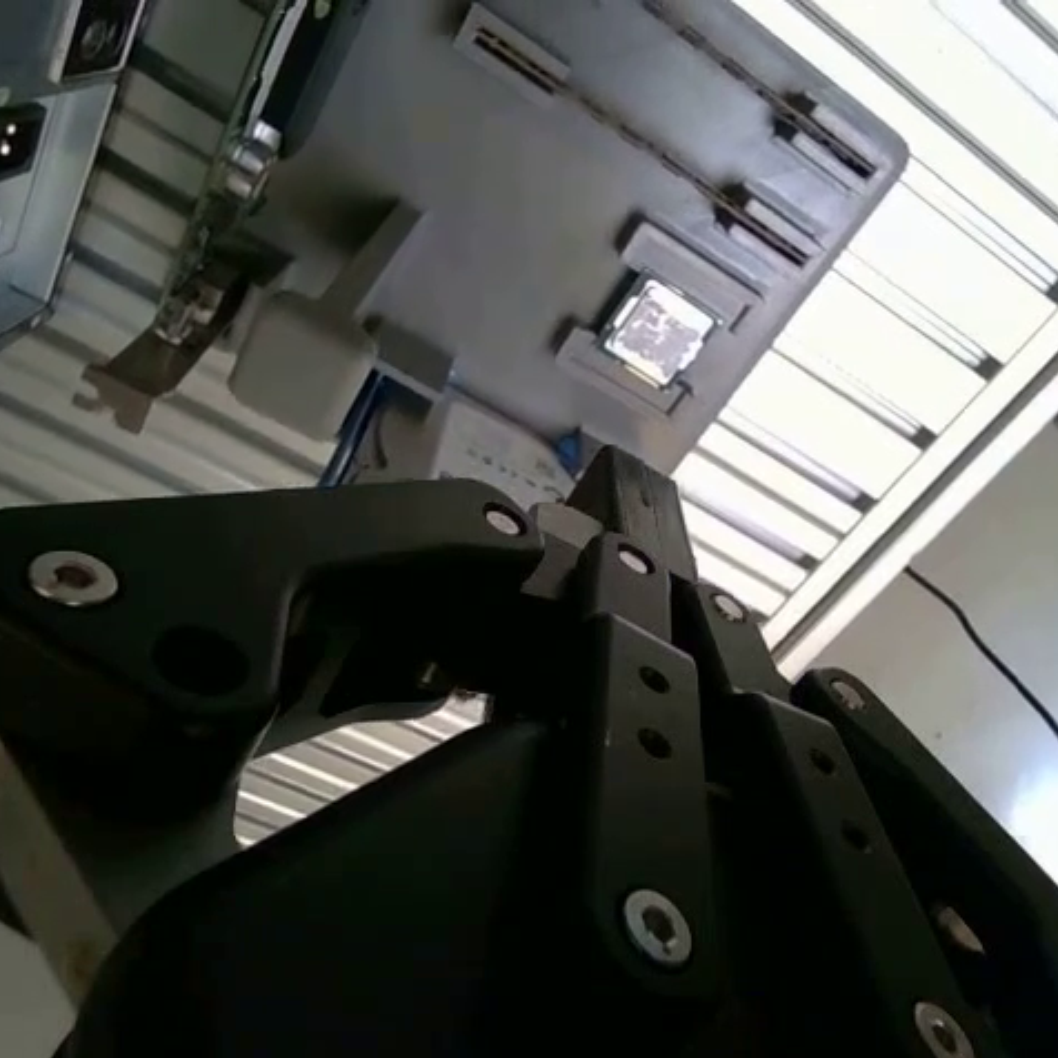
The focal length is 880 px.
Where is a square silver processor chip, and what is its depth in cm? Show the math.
Position in the image: (659, 332)
Endpoints: (621, 308), (695, 358)
Size in the image = √((695 − 621)² + (358 − 308)²) = 89 px
True size ≈ 3.5 cm
Depth = focal length × true size ÷ size in the image = 880 × 3.5 ÷ 89 = 34.6 cm
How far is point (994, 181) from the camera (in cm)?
33.0
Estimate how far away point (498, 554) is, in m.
0.11
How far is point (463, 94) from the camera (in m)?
0.30
